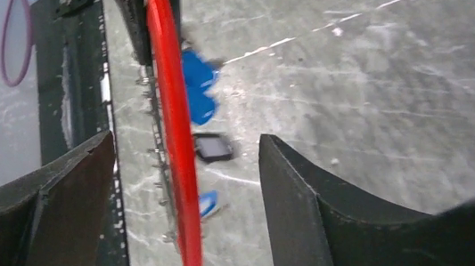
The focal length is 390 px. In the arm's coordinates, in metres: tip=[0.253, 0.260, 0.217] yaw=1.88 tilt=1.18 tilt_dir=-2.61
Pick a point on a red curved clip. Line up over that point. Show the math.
Red curved clip: pixel (167, 48)
Spot straight below the gripper: (186, 143)
Gap right in the image ≈ 0.008 m (measured in the arm's xy plane; from this camera angle, the point appears left of the landing spot)
Gap up in the image ≈ 0.028 m
Image right, in the arm's axes = (cos(yaw), sin(yaw)) = (cos(1.88), sin(1.88)) = (-0.304, 0.953)
Image up, in the arm's axes = (-sin(yaw), cos(yaw)) = (-0.953, -0.304)
Move = gap right * image right + gap up * image up = 0.008 * (-0.304, 0.953) + 0.028 * (-0.953, -0.304) = (-0.029, -0.001) m
Goal = tip + move = (0.253, 0.260) + (-0.029, -0.001) = (0.224, 0.259) m
Distance to move = sqrt((-0.029)^2 + (-0.001)^2) = 0.029 m
Lined up already (within 0.02 m)? 0.029 >= 0.02, so no
